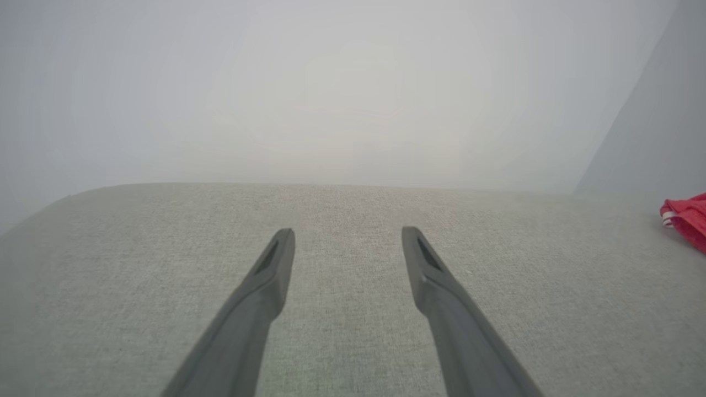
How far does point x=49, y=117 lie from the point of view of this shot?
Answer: 44.9 cm
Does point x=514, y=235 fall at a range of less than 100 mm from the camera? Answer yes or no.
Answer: no
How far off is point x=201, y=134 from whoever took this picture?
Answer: 49.5 cm
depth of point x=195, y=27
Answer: 40.7 cm
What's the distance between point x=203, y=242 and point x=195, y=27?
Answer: 35.4 cm
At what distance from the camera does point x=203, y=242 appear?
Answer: 24.6 cm
